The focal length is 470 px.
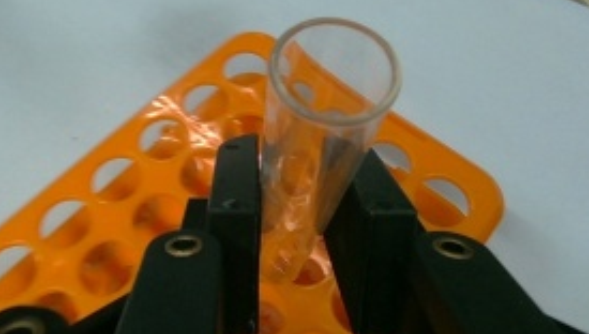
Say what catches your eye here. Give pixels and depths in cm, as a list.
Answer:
- orange rack (101, 245): 14.8 cm

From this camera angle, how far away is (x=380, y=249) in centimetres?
7.7

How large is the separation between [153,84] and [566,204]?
201mm

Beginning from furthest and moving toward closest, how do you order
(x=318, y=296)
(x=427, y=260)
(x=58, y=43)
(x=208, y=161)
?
1. (x=58, y=43)
2. (x=208, y=161)
3. (x=318, y=296)
4. (x=427, y=260)

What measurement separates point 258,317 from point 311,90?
3.9 cm

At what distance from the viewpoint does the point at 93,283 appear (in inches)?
5.65

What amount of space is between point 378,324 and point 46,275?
0.363 ft

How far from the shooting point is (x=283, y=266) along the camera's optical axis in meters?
0.11

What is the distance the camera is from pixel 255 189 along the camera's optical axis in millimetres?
81

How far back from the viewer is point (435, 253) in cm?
7.2

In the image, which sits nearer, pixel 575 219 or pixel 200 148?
pixel 200 148

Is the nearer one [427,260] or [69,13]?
[427,260]

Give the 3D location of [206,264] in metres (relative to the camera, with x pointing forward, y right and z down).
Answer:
(0.066, -0.012, 0.014)

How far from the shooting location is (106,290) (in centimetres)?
14.2

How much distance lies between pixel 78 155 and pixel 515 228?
0.654 ft

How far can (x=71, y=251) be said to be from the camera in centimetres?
14.6

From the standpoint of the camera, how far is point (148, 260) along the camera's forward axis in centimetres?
6.6

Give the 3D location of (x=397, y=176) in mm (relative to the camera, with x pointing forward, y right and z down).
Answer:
(165, 35, 3)
